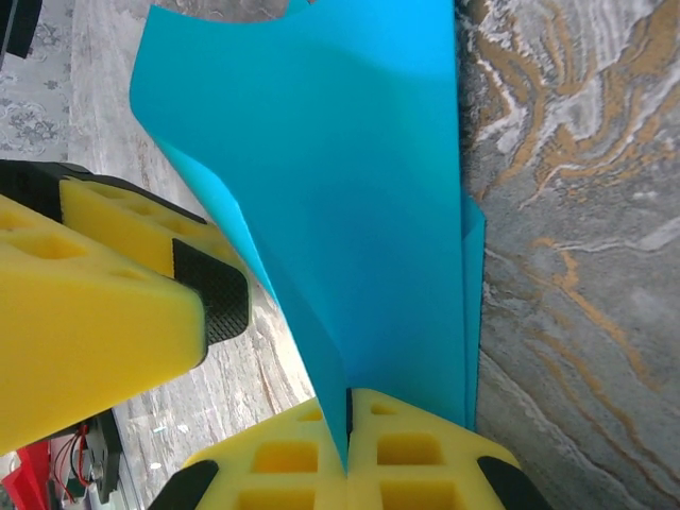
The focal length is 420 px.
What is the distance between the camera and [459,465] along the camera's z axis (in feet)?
0.198

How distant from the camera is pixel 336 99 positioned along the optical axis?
0.099m

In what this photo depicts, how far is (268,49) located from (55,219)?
76mm

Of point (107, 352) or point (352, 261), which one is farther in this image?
point (352, 261)

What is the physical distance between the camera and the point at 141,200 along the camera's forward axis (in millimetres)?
120

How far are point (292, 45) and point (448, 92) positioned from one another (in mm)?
52

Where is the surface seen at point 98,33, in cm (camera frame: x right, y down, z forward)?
(-20.6, -18.8, 34.8)

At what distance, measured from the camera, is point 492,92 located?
7.4cm

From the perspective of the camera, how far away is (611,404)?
6.1cm

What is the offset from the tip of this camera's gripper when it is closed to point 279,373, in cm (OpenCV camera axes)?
(-2.1, 0.3, 4.0)

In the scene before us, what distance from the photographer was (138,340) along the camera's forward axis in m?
0.075

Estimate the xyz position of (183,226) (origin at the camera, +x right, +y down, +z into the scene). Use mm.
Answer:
(-43, -8, 113)

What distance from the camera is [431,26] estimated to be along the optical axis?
0.261 feet

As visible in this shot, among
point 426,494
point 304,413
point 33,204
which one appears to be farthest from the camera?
point 33,204

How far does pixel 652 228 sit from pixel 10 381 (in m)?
0.098

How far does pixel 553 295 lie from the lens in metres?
0.067

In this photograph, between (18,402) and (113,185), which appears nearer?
(18,402)

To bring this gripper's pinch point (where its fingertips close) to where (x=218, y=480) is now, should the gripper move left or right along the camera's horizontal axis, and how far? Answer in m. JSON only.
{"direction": "left", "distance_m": 0.019}

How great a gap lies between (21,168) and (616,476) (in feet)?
0.494

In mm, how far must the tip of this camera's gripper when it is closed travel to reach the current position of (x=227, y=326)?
35

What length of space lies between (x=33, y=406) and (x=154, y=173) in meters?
0.188

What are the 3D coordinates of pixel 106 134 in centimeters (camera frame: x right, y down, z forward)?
(-18.9, -9.8, 33.1)

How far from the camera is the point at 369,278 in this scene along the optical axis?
0.093 meters

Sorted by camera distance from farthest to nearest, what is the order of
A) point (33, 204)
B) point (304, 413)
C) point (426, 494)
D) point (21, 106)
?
point (21, 106), point (33, 204), point (304, 413), point (426, 494)

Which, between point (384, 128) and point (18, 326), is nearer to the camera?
point (18, 326)

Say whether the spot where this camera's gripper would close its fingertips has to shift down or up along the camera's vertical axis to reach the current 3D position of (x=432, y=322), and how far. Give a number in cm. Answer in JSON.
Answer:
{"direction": "up", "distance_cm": 2.2}
